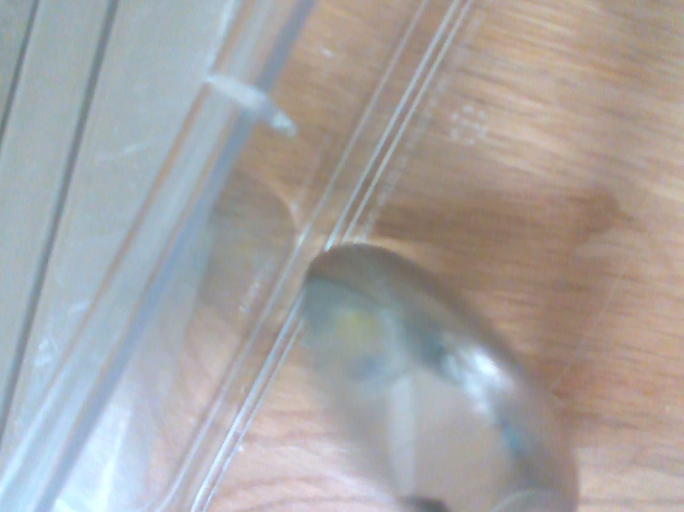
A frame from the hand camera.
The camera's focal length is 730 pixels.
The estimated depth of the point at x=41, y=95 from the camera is 0.356 metres.
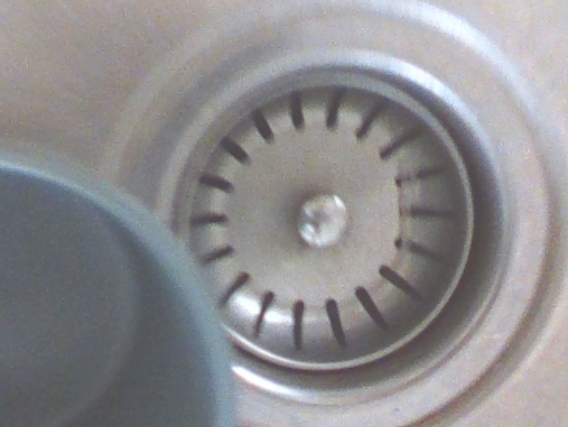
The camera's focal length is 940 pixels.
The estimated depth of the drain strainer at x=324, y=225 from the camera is 0.243 metres.
